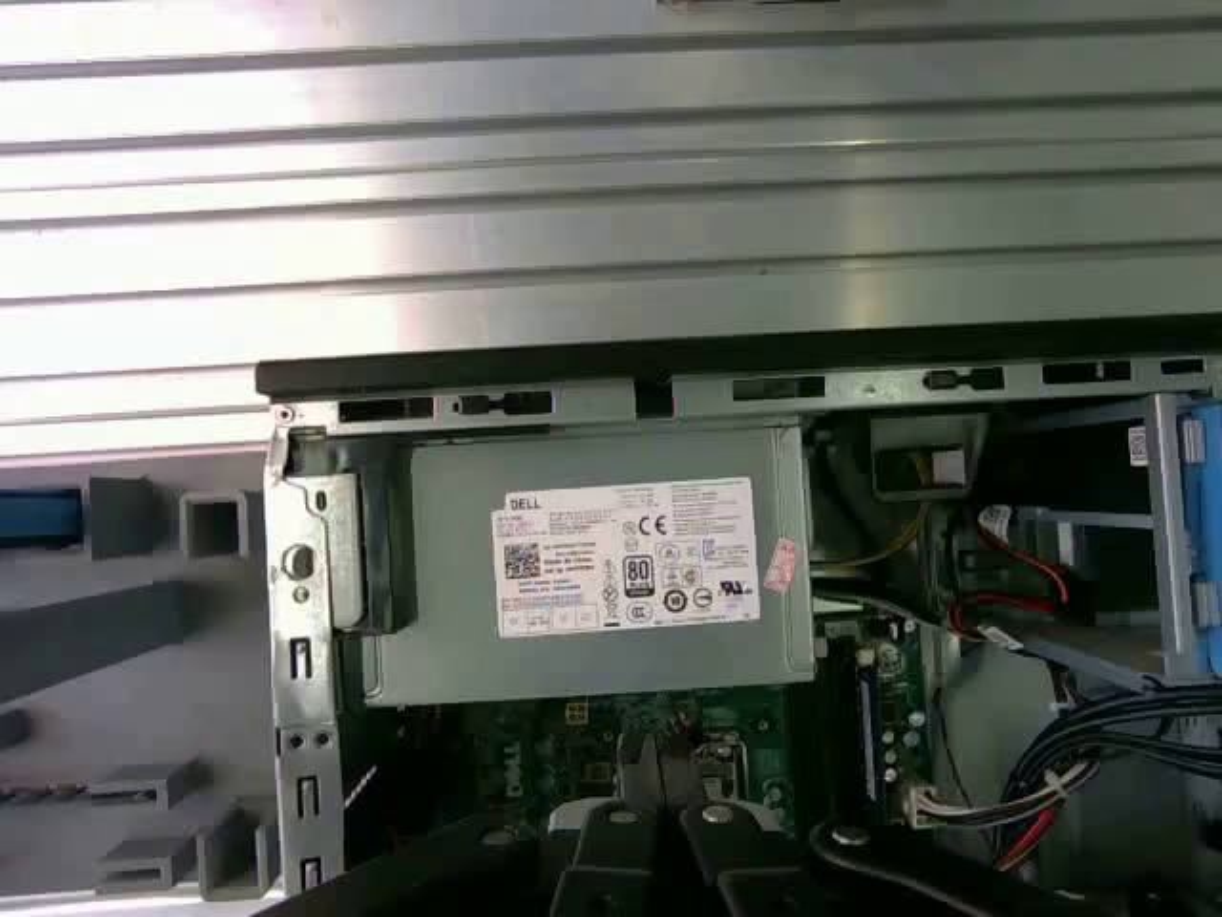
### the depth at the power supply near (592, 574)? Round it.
22 cm, roughly.

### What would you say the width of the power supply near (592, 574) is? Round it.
The power supply near (592, 574): about 8 cm.

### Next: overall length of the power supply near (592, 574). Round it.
It's about 11 cm long.

